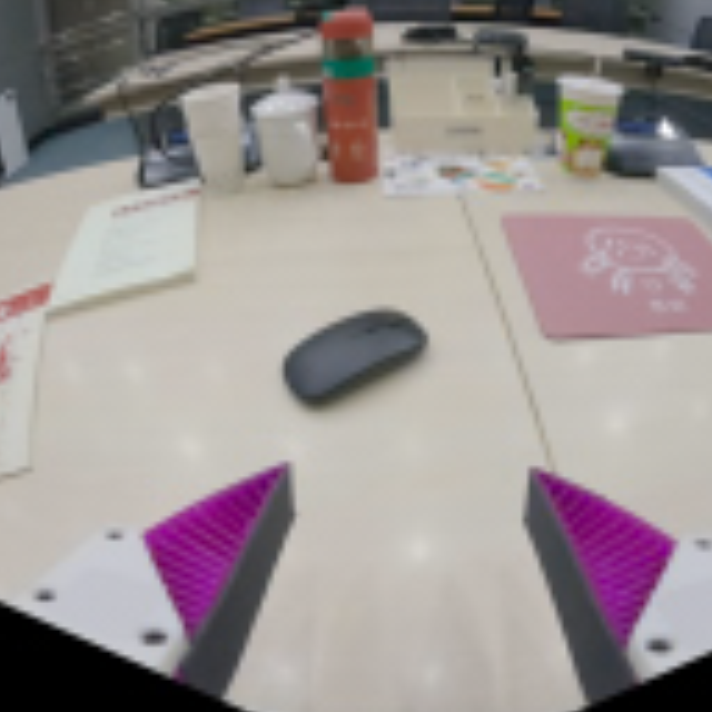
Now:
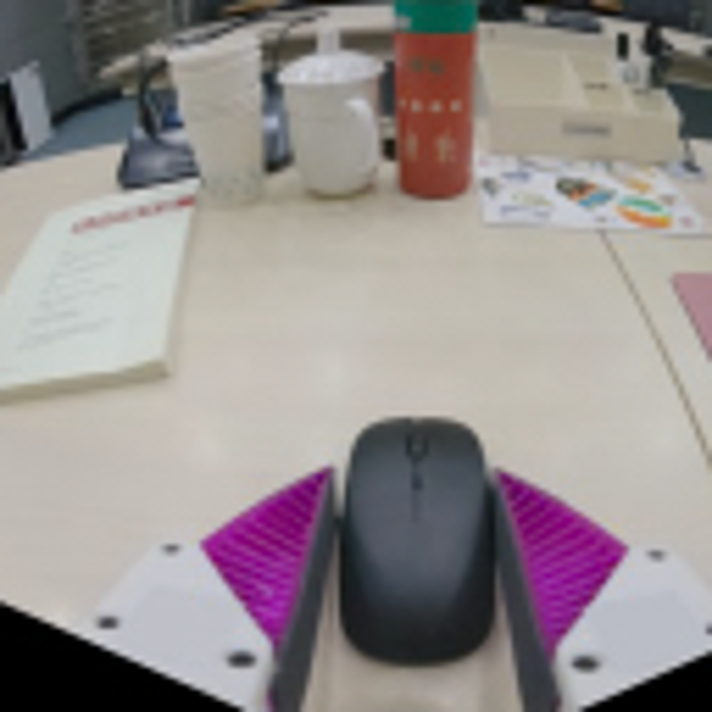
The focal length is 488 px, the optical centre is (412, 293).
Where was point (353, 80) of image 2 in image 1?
[299, 111]
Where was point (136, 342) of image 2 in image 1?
[175, 265]
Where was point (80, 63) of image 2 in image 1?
[50, 91]
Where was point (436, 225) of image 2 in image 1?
[353, 198]
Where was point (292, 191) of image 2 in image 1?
[262, 183]
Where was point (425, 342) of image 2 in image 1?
[339, 255]
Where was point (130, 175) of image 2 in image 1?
[146, 178]
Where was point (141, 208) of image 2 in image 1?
[162, 197]
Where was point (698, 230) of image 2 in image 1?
[533, 190]
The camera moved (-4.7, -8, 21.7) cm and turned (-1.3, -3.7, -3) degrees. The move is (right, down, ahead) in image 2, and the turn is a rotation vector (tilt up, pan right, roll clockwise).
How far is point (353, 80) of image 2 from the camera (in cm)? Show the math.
Same point in image 1: (299, 111)
Lens distortion: too large to triangulate
Estimated depth ≈ 33.8 cm
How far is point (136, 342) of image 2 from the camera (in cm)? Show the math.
Same point in image 1: (175, 265)
Lens distortion: too large to triangulate
Estimated depth ≈ 25.6 cm
